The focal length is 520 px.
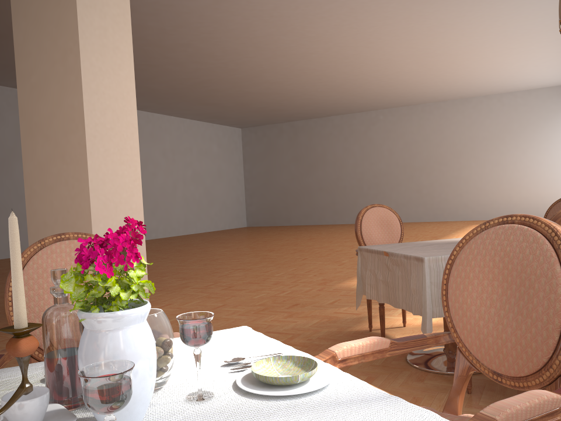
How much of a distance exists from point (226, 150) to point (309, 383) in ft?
64.1

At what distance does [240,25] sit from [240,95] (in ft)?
18.8

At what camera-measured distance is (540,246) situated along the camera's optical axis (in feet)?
3.78

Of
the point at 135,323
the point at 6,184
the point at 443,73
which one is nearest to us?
the point at 135,323

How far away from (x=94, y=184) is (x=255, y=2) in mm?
4510

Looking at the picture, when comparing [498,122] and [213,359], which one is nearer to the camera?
[213,359]

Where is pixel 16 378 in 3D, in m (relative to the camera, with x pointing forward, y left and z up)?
(1.00, 0.51, -0.33)

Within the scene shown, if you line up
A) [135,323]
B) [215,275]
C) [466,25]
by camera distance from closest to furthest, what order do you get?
1. [135,323]
2. [215,275]
3. [466,25]

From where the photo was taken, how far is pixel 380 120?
1832 cm

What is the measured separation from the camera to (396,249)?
2.97 m

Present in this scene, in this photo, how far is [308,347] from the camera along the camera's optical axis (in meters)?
3.47

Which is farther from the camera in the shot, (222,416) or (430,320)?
(430,320)

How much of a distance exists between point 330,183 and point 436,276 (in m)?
16.9

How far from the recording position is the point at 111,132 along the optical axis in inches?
192

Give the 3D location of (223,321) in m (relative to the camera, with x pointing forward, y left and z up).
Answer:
(4.37, 0.48, -0.94)

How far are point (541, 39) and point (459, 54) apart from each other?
1632 mm

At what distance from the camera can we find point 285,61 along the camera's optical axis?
11.3 meters

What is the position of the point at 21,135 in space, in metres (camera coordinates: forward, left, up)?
(5.02, 2.50, 0.72)

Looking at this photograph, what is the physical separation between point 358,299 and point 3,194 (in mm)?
11179

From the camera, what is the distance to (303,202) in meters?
19.9

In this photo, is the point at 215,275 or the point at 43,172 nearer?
the point at 43,172

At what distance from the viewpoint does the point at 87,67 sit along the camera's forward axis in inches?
183

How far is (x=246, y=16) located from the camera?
27.7ft
